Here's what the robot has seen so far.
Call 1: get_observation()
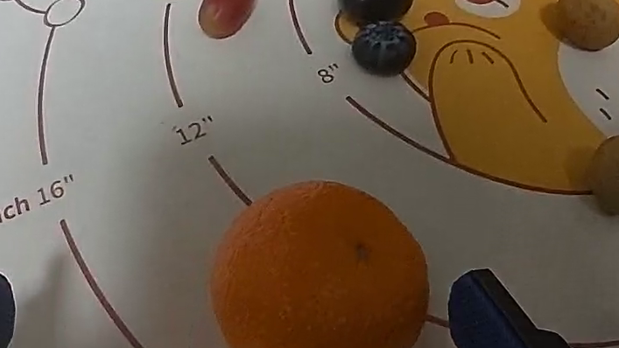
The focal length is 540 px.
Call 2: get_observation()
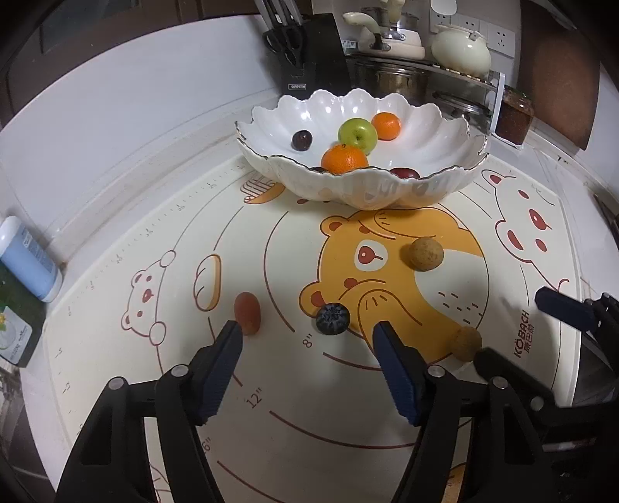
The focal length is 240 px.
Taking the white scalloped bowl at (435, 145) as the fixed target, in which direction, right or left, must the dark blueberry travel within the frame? Right.
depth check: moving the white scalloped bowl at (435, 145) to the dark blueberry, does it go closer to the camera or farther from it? Closer.
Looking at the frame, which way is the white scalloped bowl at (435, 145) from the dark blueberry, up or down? Up.
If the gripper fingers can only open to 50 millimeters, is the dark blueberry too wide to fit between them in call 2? No.
